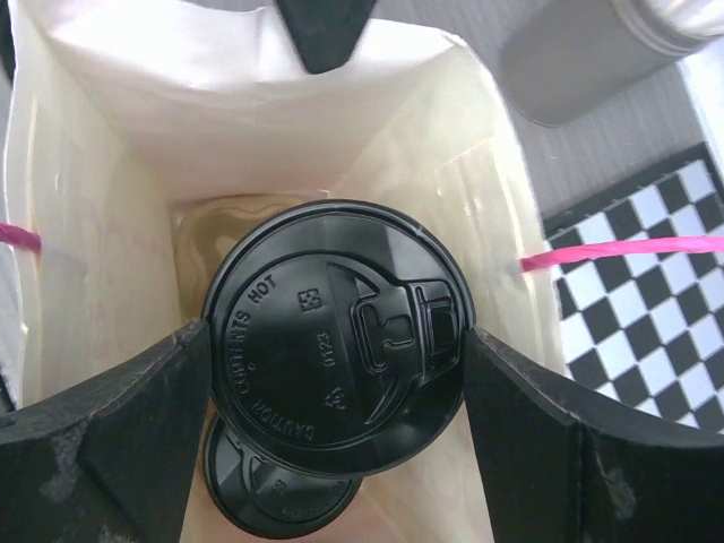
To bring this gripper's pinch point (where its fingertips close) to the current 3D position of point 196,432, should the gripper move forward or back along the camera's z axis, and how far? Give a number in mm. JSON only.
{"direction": "back", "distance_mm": 23}

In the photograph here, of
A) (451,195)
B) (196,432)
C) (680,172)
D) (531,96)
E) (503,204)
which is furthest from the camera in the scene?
(680,172)

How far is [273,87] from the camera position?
169 mm

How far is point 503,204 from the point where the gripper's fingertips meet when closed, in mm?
69

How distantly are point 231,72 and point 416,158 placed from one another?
0.252 ft

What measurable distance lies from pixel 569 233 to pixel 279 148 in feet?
1.088

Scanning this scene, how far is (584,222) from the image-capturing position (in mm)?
465

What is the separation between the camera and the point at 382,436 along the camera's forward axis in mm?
145

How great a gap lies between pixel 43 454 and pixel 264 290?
8.5 cm

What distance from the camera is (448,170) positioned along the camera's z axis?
0.588ft

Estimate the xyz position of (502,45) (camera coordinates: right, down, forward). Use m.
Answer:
(0.137, -0.219, 0.480)

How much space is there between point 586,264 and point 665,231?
0.104 meters

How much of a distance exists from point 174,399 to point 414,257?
0.077m

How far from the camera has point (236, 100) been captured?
0.173 m

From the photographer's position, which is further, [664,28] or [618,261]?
[618,261]

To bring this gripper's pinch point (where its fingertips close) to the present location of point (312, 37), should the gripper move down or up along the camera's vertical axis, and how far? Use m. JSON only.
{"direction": "up", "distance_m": 0.081}

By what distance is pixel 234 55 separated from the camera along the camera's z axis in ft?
0.506

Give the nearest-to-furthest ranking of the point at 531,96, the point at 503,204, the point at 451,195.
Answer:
1. the point at 503,204
2. the point at 451,195
3. the point at 531,96

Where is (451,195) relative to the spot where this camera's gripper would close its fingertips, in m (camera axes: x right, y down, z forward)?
(0.040, -0.048, 0.031)

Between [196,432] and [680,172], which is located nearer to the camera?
[196,432]

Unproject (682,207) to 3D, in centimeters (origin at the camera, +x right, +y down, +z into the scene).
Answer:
(32.5, -6.5, 50.3)

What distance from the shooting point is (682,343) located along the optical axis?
48.5cm

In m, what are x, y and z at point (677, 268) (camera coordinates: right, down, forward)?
(0.313, -0.003, 0.492)

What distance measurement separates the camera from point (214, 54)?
0.152 m

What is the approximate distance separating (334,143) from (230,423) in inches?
5.15

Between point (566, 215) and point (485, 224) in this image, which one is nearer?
point (485, 224)

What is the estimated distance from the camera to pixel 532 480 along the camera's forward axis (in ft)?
0.303
